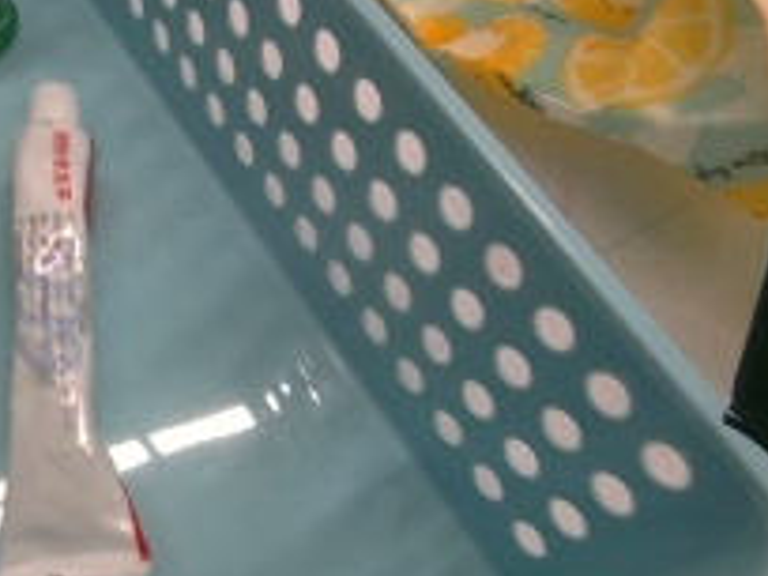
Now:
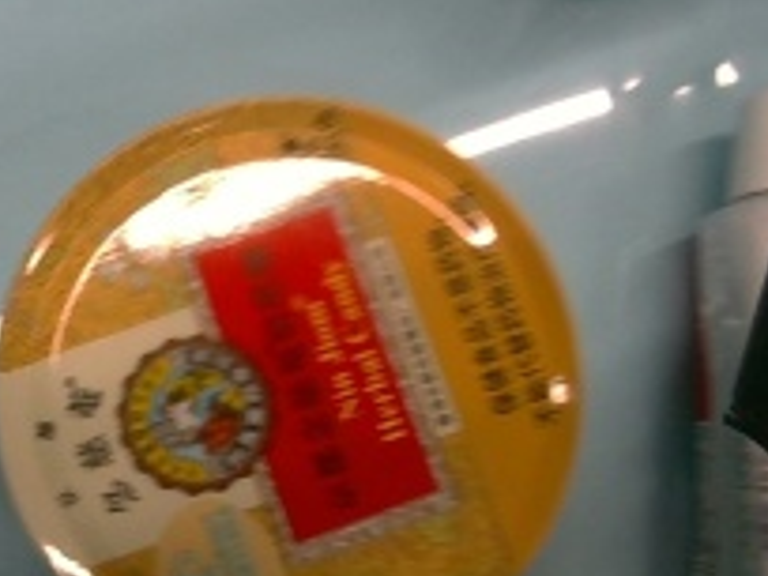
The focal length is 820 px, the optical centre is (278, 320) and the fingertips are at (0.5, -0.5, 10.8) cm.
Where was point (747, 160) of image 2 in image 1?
[30, 118]
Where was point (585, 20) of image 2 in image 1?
out of view
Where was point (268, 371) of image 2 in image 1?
out of view
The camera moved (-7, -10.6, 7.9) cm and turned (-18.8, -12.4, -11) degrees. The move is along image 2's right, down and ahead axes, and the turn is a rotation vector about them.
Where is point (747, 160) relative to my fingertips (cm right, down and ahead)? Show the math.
Match in image 1: (30, 118)
Lens distortion: small
With the camera's turn undone = (30, 118) rotated by (18.8, 12.4, 11) degrees = (267, -223)
Shift in x = 267 - 747 = -480 px
Pixels from centre = 267 - 278 = -11 px
Depth = (focal length · move right - pixels from centre · move ahead) / shift = (820 · (-7) - (-11) · 7.9) / (-480) = (-5740 - (-86.9)) / (-480) = -5653.1 / (-480) = 11.8 cm
Right of the camera = (x - centre x) · depth / focal length = (747 - 278) · 11.8 / 820 = 6.7 cm
Down from the camera = (y - centre y) · depth / focal length = (160 - 320) · 11.8 / 820 = -2.3 cm
Offset = (right, down, depth) - fingertips = (6.7, -2.3, 11.8) - (0.5, -0.5, 10.8) = (6.2, -1.8, 1.0) cm
If I closed now, would that point be between the fingertips? no
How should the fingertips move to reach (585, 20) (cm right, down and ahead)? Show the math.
Match in image 1: out of view, so can't triangulate
Depth by eye ≈ 13.1 cm
Right of the camera = (x - centre x) · depth / focal length = (585 - 278) · 13.1 / 820 = 4.9 cm
Down from the camera = (y - centre y) · depth / focal length = (20 - 320) · 13.1 / 820 = -4.8 cm
Offset = (right, down, depth) - fingertips = (4.9, -4.8, 13.1) - (0.5, -0.5, 10.8) = (4.4, -4.3, 2.3) cm
If I closed now, would that point be between the fingertips? no
